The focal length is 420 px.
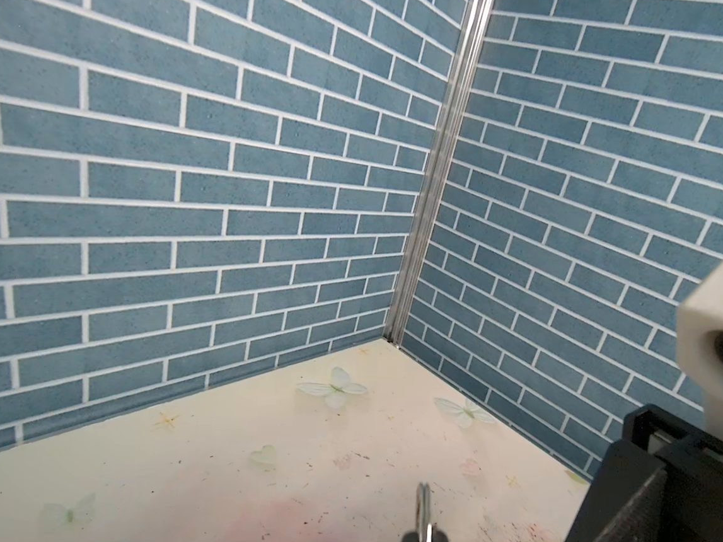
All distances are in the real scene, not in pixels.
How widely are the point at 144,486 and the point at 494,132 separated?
0.727m

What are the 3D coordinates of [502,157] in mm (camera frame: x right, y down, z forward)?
(264, -192, 771)

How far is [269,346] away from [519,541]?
0.482 metres

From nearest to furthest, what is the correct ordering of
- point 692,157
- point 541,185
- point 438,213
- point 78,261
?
point 78,261 → point 692,157 → point 541,185 → point 438,213

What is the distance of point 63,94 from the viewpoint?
17.84 inches

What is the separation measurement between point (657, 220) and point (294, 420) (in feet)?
2.009

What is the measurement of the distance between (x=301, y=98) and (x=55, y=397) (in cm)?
45.9

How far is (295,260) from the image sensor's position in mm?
720

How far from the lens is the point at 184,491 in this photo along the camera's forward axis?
493 millimetres

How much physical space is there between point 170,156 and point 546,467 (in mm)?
676

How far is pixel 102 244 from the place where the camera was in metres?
0.521

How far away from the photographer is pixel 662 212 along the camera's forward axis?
0.584 metres

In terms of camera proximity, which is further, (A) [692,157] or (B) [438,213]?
(B) [438,213]

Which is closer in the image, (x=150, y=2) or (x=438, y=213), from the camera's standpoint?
(x=150, y=2)

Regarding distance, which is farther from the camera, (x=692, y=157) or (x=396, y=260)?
(x=396, y=260)

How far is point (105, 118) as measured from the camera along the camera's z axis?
0.481m

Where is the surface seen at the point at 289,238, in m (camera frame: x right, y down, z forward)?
(-0.108, -0.043, 0.691)

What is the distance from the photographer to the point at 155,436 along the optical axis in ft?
1.831

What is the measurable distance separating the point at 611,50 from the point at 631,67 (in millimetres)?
43

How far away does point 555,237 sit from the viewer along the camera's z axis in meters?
0.706

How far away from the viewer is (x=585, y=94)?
656 millimetres

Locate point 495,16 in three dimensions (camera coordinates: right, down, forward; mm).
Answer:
(243, -420, 760)

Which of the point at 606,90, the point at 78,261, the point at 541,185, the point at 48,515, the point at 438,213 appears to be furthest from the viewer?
the point at 438,213
